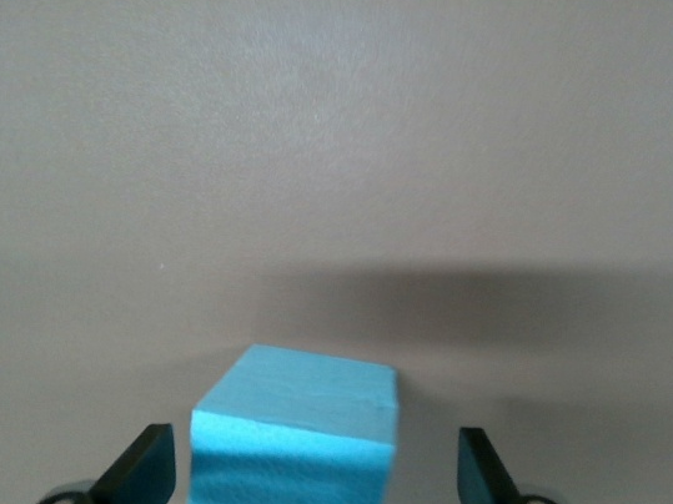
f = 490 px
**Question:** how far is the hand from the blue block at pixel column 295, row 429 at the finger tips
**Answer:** around 3.0 cm

